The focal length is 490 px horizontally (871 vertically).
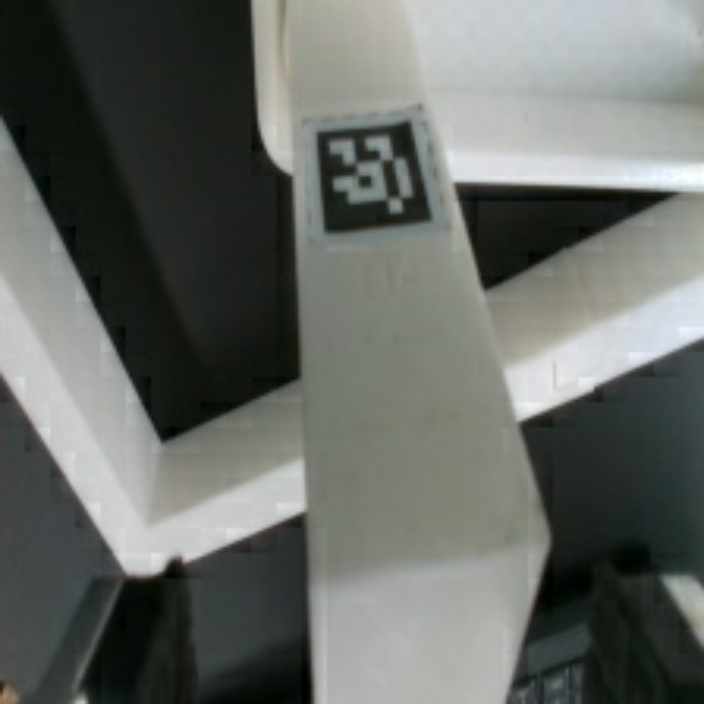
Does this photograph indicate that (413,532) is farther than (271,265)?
No

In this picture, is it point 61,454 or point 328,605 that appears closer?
point 328,605

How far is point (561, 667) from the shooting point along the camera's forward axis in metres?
0.33

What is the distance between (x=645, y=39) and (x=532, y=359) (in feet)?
0.26

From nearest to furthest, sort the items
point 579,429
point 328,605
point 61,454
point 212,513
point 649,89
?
1. point 328,605
2. point 649,89
3. point 61,454
4. point 212,513
5. point 579,429

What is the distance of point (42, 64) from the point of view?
0.592 feet

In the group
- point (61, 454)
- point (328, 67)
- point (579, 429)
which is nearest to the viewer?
point (328, 67)

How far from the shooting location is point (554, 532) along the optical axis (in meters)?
0.30

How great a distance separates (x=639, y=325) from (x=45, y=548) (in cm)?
31.2

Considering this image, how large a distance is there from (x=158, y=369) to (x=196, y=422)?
0.03 metres

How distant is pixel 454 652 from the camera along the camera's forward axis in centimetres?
6.7

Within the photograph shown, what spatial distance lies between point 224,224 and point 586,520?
9.13 inches

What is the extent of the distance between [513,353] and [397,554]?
6.37 inches

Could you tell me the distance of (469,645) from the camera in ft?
0.22

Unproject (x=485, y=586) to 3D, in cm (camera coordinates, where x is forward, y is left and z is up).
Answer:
(6.3, -1.6, -1.7)

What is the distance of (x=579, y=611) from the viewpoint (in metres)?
0.32

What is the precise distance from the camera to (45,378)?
19.6 cm

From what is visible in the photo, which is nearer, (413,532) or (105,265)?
(413,532)

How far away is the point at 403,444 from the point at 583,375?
0.17 m

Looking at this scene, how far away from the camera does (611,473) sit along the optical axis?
0.937 ft

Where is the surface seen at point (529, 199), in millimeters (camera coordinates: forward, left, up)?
(213, -74, 35)

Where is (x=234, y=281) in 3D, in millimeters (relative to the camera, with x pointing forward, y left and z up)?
(222, 55, 16)

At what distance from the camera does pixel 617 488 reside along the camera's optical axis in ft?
0.96
